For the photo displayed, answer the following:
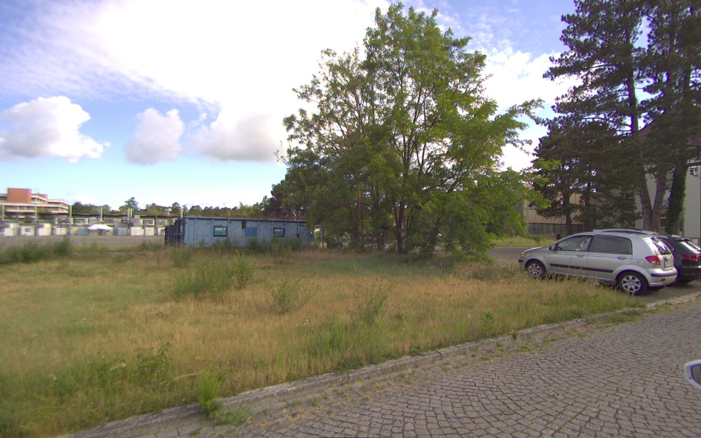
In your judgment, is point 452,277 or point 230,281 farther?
point 452,277

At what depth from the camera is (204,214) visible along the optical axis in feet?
62.5

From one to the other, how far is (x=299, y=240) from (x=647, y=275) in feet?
48.9

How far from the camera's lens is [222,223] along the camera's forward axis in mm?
17428

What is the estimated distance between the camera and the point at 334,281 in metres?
9.25

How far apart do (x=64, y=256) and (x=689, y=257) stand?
20097mm

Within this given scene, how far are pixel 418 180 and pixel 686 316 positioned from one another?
7.61 m

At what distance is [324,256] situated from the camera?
14.2m

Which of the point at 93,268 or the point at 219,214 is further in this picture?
the point at 219,214

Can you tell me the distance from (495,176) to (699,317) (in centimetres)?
602

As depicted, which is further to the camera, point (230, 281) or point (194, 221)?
point (194, 221)

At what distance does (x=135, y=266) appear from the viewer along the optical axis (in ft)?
39.2

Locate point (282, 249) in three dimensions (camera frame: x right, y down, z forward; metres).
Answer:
(-2.59, 0.97, 13.11)

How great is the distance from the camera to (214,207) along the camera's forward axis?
18775 millimetres

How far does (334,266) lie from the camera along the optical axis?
11.6 meters

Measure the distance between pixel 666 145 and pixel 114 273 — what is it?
3195 centimetres

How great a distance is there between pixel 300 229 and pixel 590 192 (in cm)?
4351

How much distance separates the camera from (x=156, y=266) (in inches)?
473

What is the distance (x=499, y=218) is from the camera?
1175cm

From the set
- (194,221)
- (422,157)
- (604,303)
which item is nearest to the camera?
(604,303)

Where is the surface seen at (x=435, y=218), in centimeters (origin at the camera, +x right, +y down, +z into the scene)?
(299, -12, 1306)

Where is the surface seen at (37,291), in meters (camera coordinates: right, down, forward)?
(-6.92, 1.48, 7.88)

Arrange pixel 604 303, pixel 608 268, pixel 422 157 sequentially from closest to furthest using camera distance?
pixel 604 303
pixel 608 268
pixel 422 157
